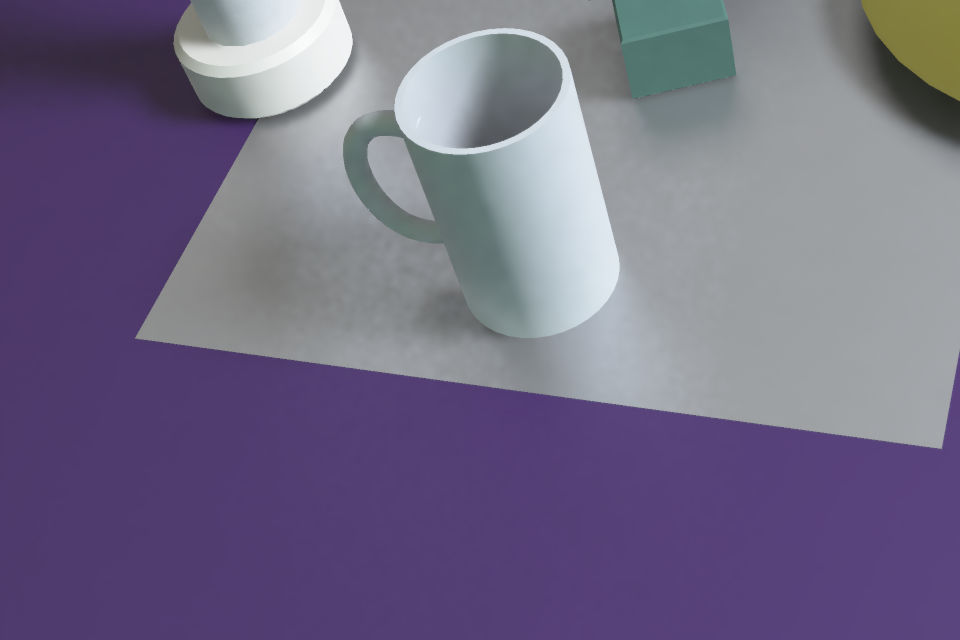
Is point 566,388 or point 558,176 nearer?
point 558,176

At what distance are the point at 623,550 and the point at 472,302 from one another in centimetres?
13.0

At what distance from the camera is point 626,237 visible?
63.9 centimetres

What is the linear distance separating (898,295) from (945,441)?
7.0cm

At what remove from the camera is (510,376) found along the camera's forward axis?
1.990 feet

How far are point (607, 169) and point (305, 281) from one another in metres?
0.143

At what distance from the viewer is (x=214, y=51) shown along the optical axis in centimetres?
73.1

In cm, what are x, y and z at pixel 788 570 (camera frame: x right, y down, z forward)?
(10.7, 8.7, 52.4)

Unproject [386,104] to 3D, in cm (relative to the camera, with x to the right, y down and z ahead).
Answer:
(-4.5, -10.5, 73.0)

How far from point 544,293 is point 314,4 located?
8.96 inches

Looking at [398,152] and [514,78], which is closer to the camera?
[514,78]

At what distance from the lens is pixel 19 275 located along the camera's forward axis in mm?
716

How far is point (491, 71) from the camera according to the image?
0.590 meters

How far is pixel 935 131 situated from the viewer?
24.99 inches

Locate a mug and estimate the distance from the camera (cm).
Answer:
(506, 192), 55.1 cm

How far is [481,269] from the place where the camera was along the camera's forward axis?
589 millimetres

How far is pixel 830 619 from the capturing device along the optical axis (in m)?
0.508
